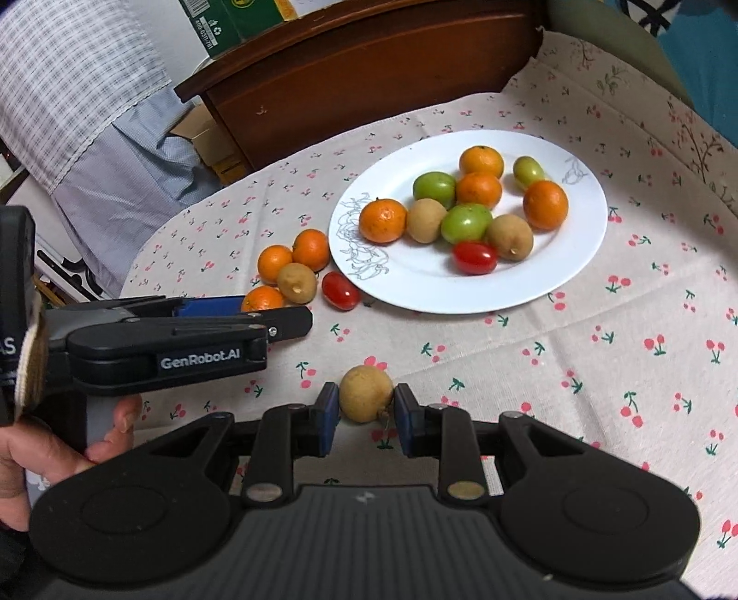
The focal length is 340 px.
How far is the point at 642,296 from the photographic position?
14.6 cm

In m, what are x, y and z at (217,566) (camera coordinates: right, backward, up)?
(-0.021, -0.036, -0.037)

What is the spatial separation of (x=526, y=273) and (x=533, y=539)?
6.26 inches

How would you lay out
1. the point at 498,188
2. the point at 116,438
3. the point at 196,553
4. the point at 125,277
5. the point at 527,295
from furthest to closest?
the point at 125,277 > the point at 498,188 > the point at 527,295 > the point at 116,438 > the point at 196,553

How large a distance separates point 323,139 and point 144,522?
0.467 m

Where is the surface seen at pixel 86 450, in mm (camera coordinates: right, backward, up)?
(-129, -111, -65)

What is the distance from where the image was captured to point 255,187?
1.253 ft

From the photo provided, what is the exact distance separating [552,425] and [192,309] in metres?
0.215

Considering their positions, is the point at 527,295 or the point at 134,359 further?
the point at 527,295

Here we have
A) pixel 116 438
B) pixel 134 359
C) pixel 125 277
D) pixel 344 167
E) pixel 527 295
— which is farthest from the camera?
pixel 125 277

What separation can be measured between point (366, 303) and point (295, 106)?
0.320 m

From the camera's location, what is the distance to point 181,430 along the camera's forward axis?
76 millimetres

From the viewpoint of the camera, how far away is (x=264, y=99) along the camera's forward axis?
1.219 feet

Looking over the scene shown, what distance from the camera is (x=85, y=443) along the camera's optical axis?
111mm

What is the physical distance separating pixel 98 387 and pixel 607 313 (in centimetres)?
23.5

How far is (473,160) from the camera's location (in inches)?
8.91

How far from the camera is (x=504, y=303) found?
168mm

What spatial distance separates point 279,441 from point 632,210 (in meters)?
0.259

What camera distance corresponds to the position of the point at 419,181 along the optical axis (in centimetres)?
23.0

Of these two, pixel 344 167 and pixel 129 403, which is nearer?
pixel 129 403

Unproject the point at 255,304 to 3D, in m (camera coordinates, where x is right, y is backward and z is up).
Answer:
(-0.072, -0.220, 0.004)

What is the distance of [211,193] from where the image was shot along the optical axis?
2.093 feet

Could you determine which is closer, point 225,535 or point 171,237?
point 225,535
